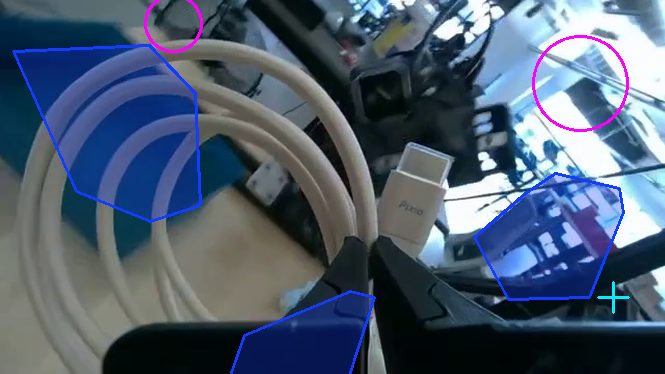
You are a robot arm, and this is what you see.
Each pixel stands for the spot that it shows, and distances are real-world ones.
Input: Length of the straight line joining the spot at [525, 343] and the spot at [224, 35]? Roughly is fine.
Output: 78 inches
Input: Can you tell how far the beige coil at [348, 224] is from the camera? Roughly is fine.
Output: 4 inches
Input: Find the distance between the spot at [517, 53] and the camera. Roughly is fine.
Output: 173 inches
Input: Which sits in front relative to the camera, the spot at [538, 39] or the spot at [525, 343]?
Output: the spot at [525, 343]
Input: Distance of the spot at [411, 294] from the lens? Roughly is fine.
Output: 3 inches
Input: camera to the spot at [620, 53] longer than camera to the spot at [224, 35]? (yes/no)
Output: yes
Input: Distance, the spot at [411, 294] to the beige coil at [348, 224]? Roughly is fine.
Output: 2 inches
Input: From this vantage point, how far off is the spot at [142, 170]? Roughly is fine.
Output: 16 inches
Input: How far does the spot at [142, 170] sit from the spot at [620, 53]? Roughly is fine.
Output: 207 inches
